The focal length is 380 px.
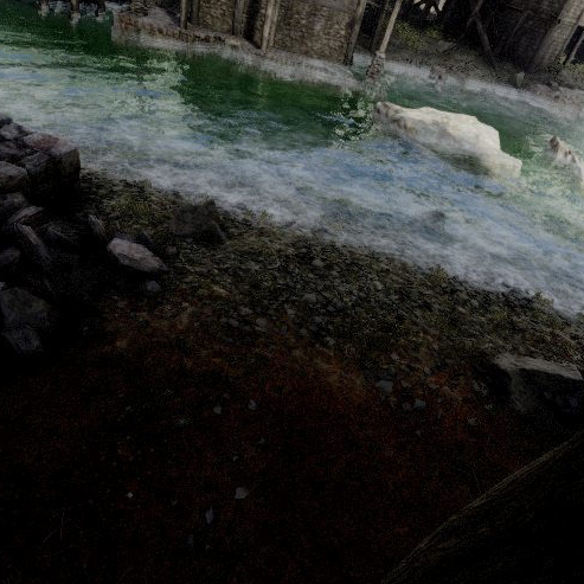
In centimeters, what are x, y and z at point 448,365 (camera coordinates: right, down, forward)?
(229, 106, 568)

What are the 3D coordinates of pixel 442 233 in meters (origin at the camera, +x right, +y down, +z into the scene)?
(4.44, -1.74, 11.15)

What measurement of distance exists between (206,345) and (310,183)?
342 inches

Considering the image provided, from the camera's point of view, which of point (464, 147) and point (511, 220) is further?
point (464, 147)

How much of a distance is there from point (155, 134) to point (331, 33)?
15.3 metres

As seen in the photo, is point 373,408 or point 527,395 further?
point 527,395

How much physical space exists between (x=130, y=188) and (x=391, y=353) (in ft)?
23.1

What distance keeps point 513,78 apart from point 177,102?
24464 mm

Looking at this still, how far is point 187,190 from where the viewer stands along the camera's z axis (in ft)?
31.3

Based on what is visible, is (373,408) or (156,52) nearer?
(373,408)

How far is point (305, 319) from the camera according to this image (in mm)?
5798

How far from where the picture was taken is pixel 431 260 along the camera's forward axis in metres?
9.27

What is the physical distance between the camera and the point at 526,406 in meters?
5.16

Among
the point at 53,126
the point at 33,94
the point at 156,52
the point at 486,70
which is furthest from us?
the point at 486,70

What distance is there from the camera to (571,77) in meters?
27.9

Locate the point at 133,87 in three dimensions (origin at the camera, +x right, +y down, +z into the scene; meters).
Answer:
(-7.21, -9.30, 16.42)

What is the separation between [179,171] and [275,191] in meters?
2.83

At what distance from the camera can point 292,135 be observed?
1571 cm

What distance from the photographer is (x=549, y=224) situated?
14.0 m

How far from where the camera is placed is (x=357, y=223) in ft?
33.6

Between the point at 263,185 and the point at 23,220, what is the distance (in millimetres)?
6881

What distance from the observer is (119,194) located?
27.5 ft

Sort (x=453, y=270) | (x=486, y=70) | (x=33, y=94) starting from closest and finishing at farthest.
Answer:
(x=453, y=270) < (x=33, y=94) < (x=486, y=70)
